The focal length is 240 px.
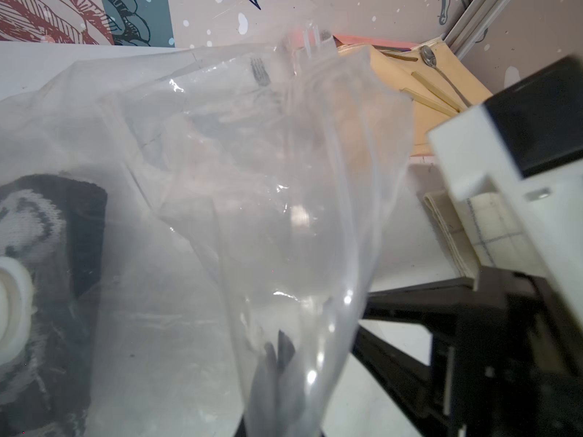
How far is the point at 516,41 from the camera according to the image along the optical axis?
474 millimetres

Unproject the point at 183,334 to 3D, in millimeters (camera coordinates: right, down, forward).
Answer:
(-93, 93, 205)

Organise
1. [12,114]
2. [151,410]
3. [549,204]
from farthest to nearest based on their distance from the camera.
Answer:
[12,114]
[151,410]
[549,204]

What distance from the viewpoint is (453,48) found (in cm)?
55.6

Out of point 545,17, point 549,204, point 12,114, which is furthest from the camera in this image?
point 545,17

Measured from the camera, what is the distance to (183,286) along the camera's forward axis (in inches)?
8.60

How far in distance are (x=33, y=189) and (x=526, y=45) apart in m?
0.74

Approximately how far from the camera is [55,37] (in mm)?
325

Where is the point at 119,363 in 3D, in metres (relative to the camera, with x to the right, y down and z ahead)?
(-0.135, 0.106, 0.185)

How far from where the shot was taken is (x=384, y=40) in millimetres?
512

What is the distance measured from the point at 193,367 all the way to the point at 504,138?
238 mm

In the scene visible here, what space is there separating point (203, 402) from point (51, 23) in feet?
1.60

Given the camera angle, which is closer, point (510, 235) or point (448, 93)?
point (510, 235)

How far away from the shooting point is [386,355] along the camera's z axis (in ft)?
0.42

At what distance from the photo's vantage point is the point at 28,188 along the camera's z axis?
7.33 inches

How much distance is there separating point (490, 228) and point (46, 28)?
624 millimetres

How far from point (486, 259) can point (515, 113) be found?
253 mm

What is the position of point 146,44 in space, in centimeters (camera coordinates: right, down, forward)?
(-23.3, -26.1, 37.2)

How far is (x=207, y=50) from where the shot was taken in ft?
1.18

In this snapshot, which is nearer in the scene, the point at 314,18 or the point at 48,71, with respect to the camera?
the point at 48,71

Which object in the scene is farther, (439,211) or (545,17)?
(545,17)

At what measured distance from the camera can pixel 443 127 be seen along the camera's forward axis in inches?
4.25

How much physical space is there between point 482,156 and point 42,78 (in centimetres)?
44.5
